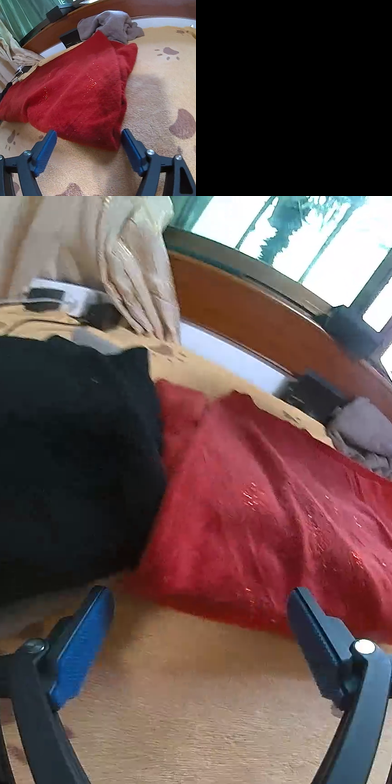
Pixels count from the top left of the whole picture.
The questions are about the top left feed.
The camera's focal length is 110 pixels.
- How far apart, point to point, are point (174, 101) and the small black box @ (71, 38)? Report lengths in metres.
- ~0.48 m
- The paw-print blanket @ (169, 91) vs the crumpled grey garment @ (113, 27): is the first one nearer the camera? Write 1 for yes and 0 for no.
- 1
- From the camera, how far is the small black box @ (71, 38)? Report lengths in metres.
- ~0.44 m
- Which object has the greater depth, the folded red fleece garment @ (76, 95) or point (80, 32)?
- point (80, 32)
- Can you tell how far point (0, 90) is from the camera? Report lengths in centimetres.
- ~81 cm
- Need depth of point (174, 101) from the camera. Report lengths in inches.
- ~5 in
